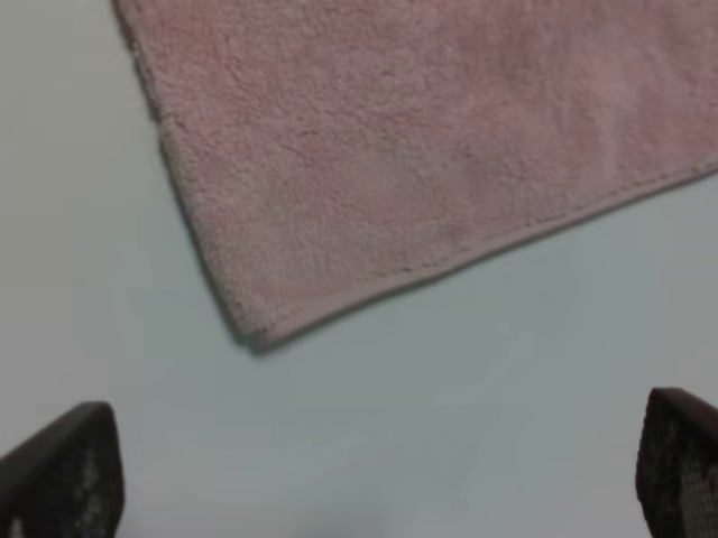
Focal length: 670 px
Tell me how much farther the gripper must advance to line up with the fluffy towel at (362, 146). 5.3 inches.
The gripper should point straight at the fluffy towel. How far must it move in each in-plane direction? Left: 0.1 inches and up: 1.0 inches.
